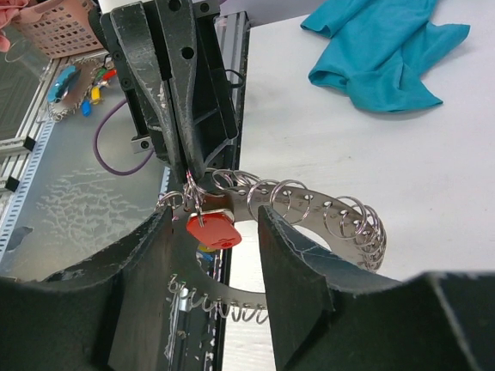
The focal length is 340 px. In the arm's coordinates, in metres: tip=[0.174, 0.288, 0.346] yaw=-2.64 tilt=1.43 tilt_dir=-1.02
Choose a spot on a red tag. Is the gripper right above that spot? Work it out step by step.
Red tag: pixel (213, 229)
Going straight down, the gripper lands at: (233, 231)
Offset right in the picture ≈ -0.009 m
Offset up in the picture ≈ 0.002 m
Picture right, in the arm's axes = (cos(yaw), sin(yaw)) = (cos(-2.64), sin(-2.64)) = (-0.877, -0.481)
Picture up, in the arm's axes = (-sin(yaw), cos(yaw)) = (0.481, -0.877)
Move = offset right · picture right + offset up · picture up = -0.009 · (-0.877, -0.481) + 0.002 · (0.481, -0.877) = (0.009, 0.003) m
Goal = tip + move = (0.174, 0.288) + (0.009, 0.003) = (0.183, 0.291) m
Distance to move = √(0.009² + 0.003²) = 0.009 m
Lined up (within 0.02 m)? 0.009 < 0.02, so yes
